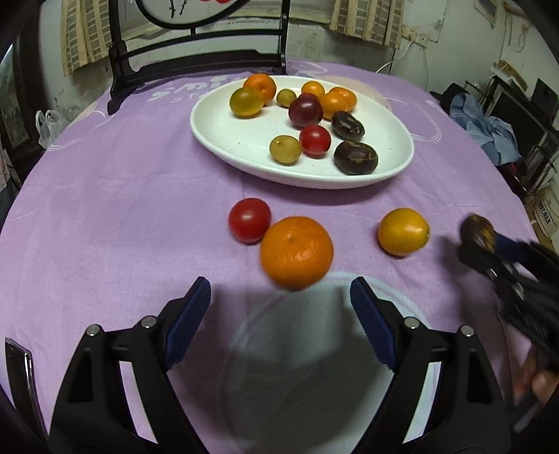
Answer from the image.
Question: Tell me how far into the scene the white oval plate at 227,136 sits, measured from the camera. (in cm) A rough figure will do.
Answer: About 21cm from the camera.

Question: Straight-line distance, the white oval plate at 227,136 to the yellow fruit at 403,231 in cm? A rough figure will do.
Answer: I get 19cm.

Question: what is distance of the point at 290,190 to the camera
(in cm) A rough figure will do.
Answer: About 18cm from the camera.

Question: In three-dimensional space, how far apart are the point at 452,126 and the dark chair at 196,66 in cm? A rough figure will do.
Answer: approx 56cm

